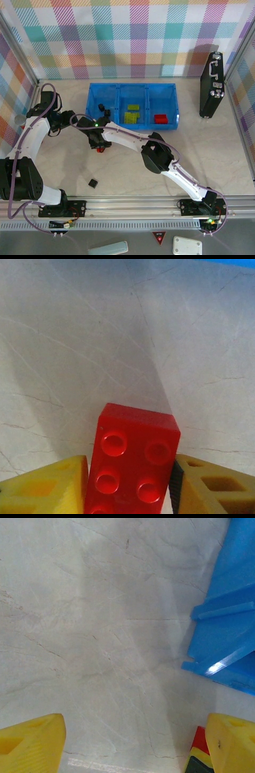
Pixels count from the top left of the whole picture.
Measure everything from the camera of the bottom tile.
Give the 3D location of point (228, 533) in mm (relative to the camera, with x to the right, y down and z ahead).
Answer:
(121, -135, 246)

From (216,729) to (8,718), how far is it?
20.1 cm

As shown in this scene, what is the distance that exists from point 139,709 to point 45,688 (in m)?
0.102

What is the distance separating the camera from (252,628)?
0.138 m

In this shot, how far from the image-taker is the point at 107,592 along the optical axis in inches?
8.79

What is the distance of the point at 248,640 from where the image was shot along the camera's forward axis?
0.139 meters

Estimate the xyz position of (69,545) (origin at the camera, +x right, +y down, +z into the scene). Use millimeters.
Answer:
(-60, -103, 214)

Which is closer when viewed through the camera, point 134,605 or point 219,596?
point 219,596

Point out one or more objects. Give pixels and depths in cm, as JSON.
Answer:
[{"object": "held red lego", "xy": [201, 739], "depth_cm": 23.2}, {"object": "tray", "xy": [242, 618], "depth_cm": 15.6}]

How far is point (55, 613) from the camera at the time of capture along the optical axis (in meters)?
0.213

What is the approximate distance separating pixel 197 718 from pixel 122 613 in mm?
154

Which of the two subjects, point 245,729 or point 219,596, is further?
point 219,596

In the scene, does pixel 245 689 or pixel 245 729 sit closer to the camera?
pixel 245 729

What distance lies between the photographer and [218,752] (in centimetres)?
8.1

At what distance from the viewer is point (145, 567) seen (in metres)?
0.231

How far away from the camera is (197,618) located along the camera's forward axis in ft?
0.769

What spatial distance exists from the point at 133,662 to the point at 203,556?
152 mm

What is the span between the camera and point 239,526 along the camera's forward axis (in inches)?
8.79
